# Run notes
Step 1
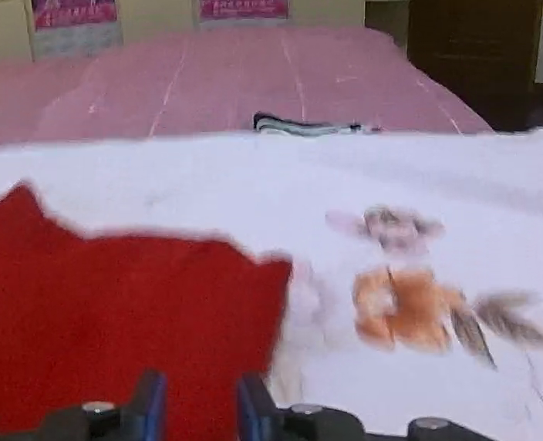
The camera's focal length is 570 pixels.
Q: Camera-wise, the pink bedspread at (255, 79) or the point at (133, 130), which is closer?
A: The point at (133, 130) is nearer.
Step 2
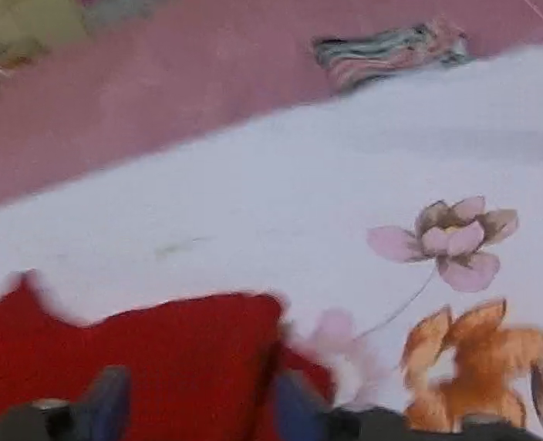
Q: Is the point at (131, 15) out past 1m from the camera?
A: yes
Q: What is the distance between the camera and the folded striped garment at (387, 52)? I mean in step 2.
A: Maybe 0.89m.
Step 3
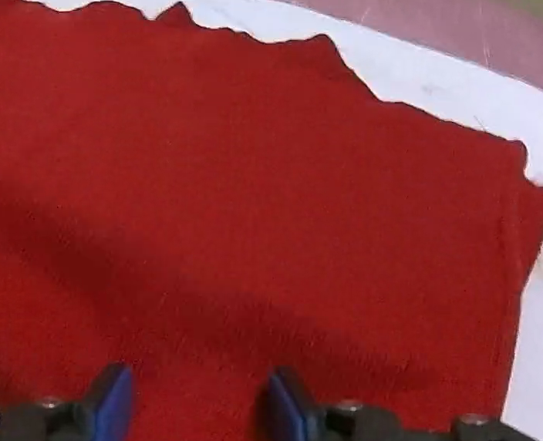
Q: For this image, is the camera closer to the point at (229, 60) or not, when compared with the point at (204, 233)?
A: no
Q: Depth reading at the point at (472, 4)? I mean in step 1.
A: The camera is 2.96m from the point at (472, 4).
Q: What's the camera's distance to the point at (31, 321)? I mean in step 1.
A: 0.23m from the camera.
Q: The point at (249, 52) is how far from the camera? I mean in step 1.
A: Its depth is about 1.61m.
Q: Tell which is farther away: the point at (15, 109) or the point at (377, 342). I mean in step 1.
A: the point at (15, 109)
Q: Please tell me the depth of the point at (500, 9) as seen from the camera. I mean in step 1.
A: Roughly 2.98m.
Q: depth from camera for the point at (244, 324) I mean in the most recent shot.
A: Approximately 0.16m.
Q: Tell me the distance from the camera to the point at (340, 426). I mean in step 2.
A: 0.10m.
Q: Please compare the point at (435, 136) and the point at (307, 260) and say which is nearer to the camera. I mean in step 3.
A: The point at (307, 260) is nearer the lens.
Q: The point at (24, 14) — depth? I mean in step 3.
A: Its depth is about 0.32m.
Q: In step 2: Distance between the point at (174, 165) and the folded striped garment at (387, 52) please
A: I get 0.63m.
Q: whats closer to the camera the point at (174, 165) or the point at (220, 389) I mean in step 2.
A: Closer: the point at (220, 389)
